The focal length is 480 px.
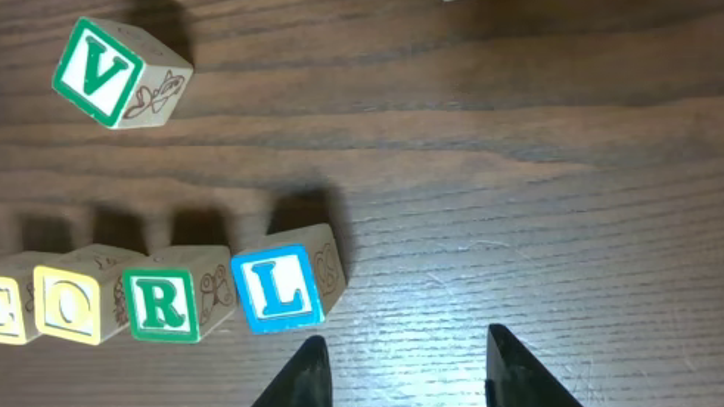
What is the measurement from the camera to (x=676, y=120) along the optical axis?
15.8cm

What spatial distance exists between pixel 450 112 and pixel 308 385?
0.410 feet

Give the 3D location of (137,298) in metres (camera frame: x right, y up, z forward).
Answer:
(-0.086, -0.037, 0.190)

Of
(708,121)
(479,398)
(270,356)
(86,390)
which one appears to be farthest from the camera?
(86,390)

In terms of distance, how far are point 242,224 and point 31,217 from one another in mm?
107

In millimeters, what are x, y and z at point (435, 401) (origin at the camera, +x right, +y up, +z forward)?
(32, -84, 202)

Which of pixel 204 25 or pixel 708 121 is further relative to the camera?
pixel 204 25

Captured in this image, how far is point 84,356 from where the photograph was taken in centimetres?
24.3

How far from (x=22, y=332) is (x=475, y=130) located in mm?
203

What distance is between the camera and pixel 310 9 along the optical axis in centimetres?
18.2

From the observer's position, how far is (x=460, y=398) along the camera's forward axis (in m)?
0.20

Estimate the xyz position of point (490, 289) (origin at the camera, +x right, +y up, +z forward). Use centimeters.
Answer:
(5.1, -3.4, 18.6)

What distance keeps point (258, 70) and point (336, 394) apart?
142 mm

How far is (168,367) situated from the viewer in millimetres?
232

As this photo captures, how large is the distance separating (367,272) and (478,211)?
0.05 m

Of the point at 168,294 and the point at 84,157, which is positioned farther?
the point at 84,157

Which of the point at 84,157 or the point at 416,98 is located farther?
the point at 84,157

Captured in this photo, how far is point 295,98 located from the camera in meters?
0.19

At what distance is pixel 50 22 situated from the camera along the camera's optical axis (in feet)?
0.69

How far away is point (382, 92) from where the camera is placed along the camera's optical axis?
7.13 inches

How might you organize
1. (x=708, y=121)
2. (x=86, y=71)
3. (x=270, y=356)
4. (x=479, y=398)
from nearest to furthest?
(x=708, y=121), (x=86, y=71), (x=479, y=398), (x=270, y=356)

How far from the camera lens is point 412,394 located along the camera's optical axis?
0.20m

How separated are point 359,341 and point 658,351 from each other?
0.12 m
